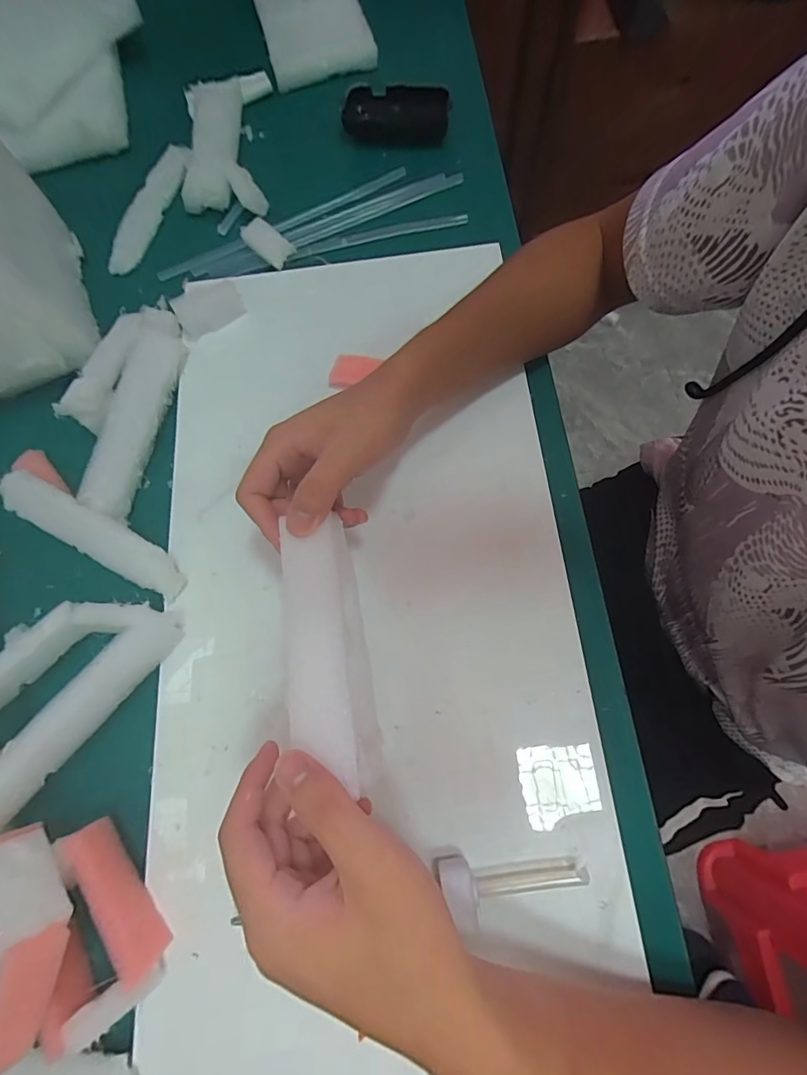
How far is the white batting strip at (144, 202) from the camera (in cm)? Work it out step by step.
Edge pixels: (181, 146), (113, 275)
True span ≈ 15.0 cm
Span in the image = √((181 − 113)² + (275 − 146)²) = 146 px
Focal length ≈ 450 px
Depth = focal length × true span ÷ span in the image = 450 × 15.0 ÷ 146 = 46.2 cm
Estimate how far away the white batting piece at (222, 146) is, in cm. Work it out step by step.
Edge pixels: (199, 82), (225, 210)
True span ≈ 14.0 cm
Span in the image = √((225 − 199)² + (210 − 82)²) = 131 px
Depth = focal length × true span ÷ span in the image = 450 × 14.0 ÷ 131 = 48.1 cm
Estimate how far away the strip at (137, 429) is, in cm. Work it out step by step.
Edge pixels: (173, 314), (99, 513)
True span ≈ 17.9 cm
Span in the image = √((173 − 99)² + (513 − 314)²) = 212 px
Depth = focal length × true span ÷ span in the image = 450 × 17.9 ÷ 212 = 38.0 cm
